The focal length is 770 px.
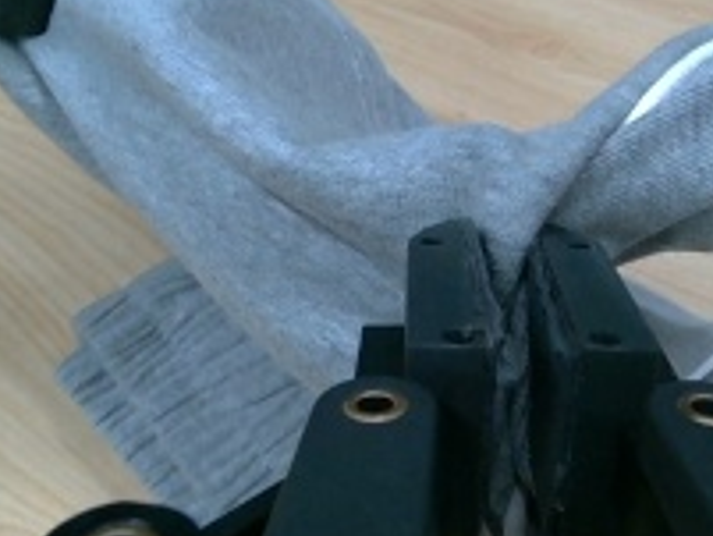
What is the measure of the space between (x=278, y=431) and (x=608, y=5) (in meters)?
0.254

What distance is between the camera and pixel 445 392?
0.076 meters

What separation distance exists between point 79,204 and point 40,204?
0.018m

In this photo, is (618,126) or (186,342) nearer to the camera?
(618,126)

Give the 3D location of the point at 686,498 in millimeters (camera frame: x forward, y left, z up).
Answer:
(60, -27, -19)

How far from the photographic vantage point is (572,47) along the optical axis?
0.338 m

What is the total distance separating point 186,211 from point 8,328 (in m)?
0.171

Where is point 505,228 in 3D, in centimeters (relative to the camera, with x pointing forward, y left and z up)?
(9.9, -1.9, 0.5)

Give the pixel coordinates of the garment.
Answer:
(271, 175)

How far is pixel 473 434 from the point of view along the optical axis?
0.252 feet

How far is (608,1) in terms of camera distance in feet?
1.166

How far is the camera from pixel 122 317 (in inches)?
10.84

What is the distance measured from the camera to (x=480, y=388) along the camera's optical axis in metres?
0.076

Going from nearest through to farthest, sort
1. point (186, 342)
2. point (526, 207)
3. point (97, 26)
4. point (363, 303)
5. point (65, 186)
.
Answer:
point (526, 207), point (363, 303), point (97, 26), point (186, 342), point (65, 186)

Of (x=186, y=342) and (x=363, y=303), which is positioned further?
(x=186, y=342)

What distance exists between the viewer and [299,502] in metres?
0.060

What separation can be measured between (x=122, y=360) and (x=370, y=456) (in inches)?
8.52

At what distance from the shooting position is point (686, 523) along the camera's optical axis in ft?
0.197
